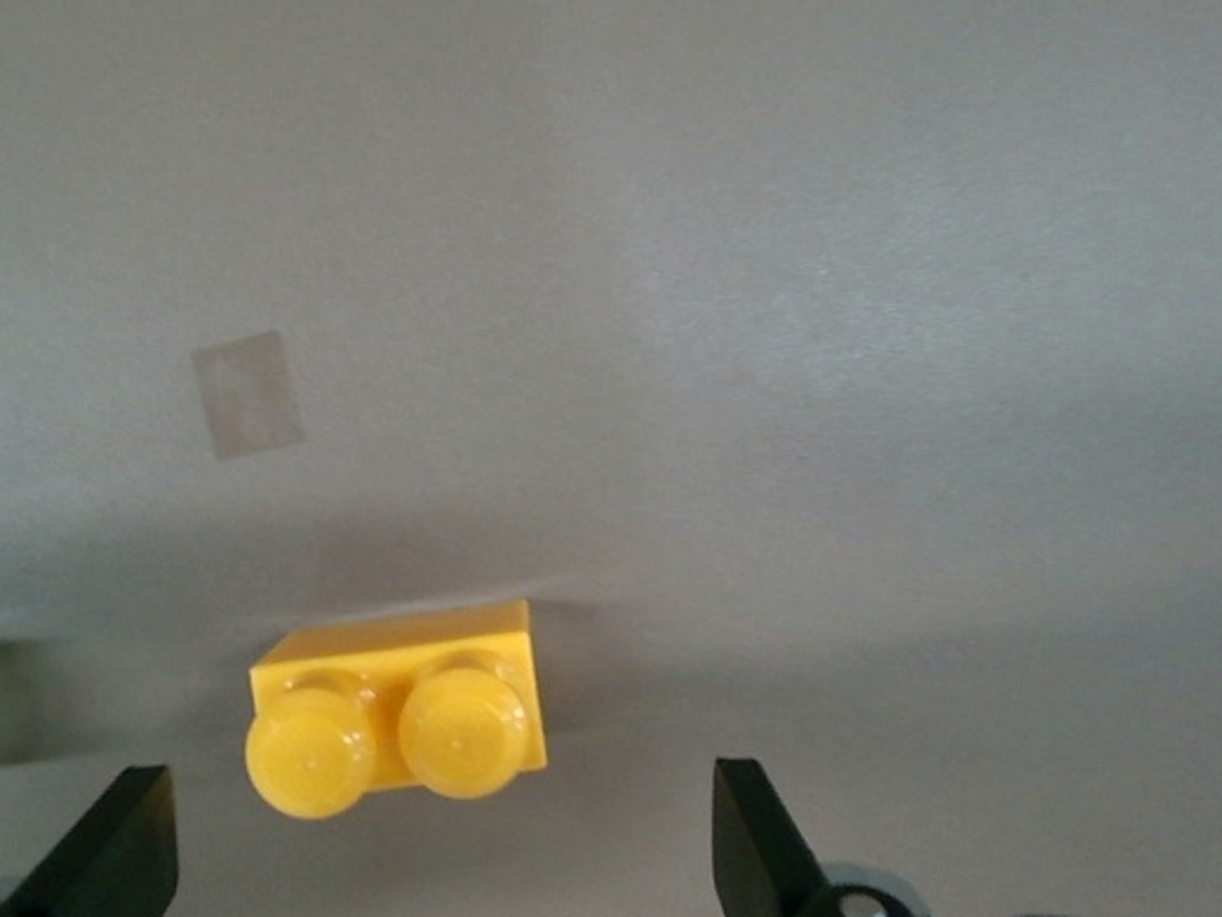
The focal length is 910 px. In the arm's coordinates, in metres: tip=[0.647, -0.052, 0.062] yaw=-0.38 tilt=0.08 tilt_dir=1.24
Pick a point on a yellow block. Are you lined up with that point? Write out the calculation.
Yellow block: at (403, 713)
Spot straight below the gripper: (454, 744)
Gap right in the image ~ -0.011 m
Gap up in the image ~ 0.005 m
Image right, in the arm's axes = (cos(yaw), sin(yaw)) = (cos(-0.38), sin(-0.38)) = (0.929, -0.371)
Image up, in the arm's axes = (-sin(yaw), cos(yaw)) = (0.371, 0.929)
Move = gap right * image right + gap up * image up = -0.011 * (0.929, -0.371) + 0.005 * (0.371, 0.929) = (-0.008, 0.009) m
Target = tip + move = (0.647, -0.052) + (-0.008, 0.009) = (0.639, -0.043) m
Distance to move = sqrt((-0.008)**2 + 0.009**2) = 0.012 m
Lined up (within 0.02 m)? 0.012 < 0.02, so yes
